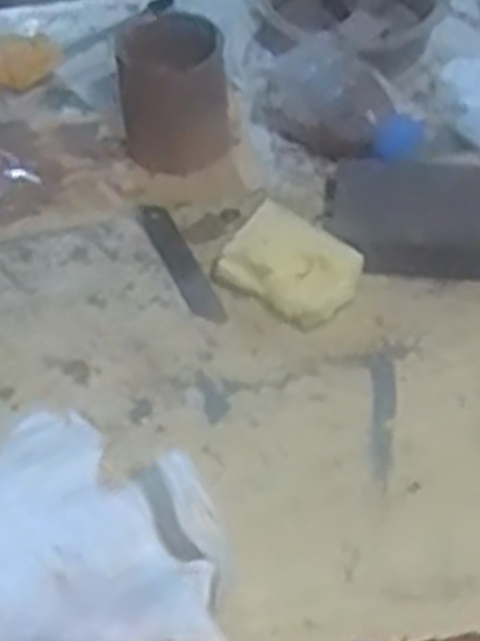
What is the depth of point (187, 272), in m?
0.669
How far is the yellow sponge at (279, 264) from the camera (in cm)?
65.1
